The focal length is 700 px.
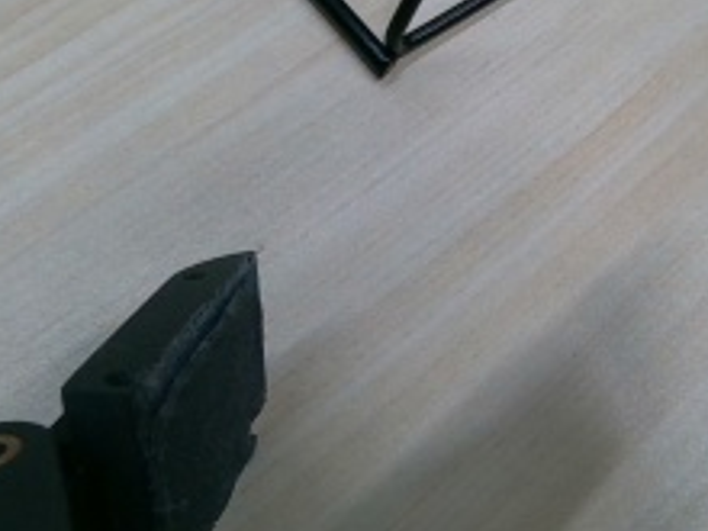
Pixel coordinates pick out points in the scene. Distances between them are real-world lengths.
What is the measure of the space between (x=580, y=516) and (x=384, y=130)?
0.259 ft

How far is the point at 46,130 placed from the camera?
13.4 centimetres

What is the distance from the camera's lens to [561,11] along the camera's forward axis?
0.147 metres

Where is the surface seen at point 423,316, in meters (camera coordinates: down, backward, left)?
(0.009, -0.125, -0.013)

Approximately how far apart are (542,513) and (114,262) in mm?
85

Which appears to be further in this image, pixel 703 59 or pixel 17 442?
pixel 703 59

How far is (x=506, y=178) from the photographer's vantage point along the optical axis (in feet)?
0.440

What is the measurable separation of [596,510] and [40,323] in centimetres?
9.8

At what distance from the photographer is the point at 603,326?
0.125 meters

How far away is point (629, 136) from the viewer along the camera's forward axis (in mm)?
138

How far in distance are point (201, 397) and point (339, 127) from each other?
7.3cm

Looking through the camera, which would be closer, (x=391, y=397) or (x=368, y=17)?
(x=391, y=397)

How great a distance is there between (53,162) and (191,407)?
7.6cm

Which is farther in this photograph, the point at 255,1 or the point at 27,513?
the point at 255,1

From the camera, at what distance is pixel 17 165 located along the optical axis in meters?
0.132

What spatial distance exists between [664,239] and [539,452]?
0.049 metres

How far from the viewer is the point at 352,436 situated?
0.118 m

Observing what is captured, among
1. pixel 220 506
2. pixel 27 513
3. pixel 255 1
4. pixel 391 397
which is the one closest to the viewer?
pixel 27 513

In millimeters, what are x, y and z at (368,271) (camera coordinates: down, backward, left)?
(1, -127, -3)

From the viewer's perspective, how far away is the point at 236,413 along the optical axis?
88 mm

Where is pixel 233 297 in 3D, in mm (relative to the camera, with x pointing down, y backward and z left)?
(4, -86, 14)

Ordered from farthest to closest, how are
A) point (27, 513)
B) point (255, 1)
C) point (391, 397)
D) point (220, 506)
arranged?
point (255, 1)
point (391, 397)
point (220, 506)
point (27, 513)

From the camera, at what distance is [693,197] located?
134 mm
